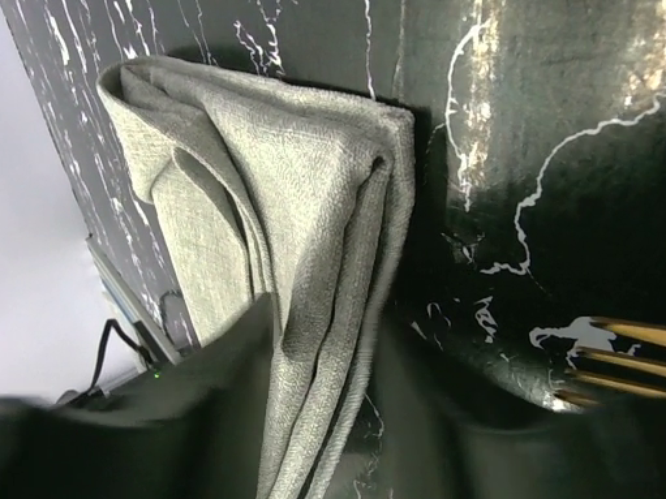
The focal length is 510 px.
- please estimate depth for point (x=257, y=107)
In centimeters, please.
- 14.5 cm
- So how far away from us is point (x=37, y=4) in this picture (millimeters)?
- 381 mm
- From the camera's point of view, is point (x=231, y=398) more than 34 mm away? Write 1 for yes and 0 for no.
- 1
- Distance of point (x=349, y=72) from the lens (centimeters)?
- 12.7 cm
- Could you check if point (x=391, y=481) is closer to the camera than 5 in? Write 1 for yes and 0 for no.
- 1
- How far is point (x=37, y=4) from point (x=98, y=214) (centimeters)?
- 23.1 cm
